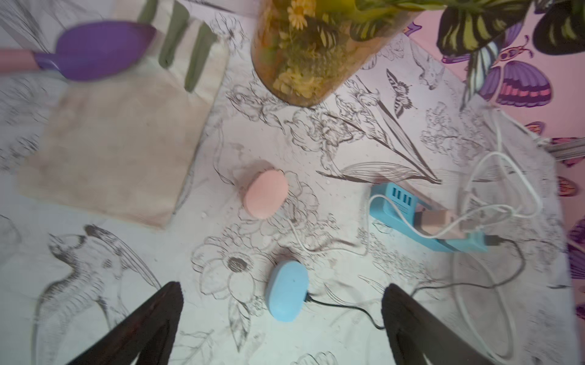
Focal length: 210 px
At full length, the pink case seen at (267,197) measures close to 6.1 cm.
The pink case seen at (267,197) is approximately 4.3 cm in width.
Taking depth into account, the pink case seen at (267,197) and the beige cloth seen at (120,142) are 16.2 cm apart.
